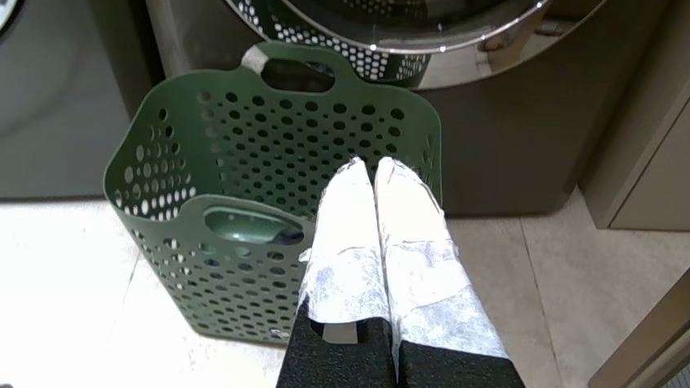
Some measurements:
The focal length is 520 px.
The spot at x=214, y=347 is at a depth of 75.7 cm.
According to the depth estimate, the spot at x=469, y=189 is 87.2 cm from the camera.
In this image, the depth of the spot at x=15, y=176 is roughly 87.5 cm.
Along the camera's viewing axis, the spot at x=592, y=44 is 67.9 cm out.
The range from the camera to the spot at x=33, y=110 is 77.8 cm.
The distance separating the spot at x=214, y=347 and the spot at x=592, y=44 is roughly 66.2 cm.
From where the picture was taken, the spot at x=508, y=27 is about 63.0 cm away.
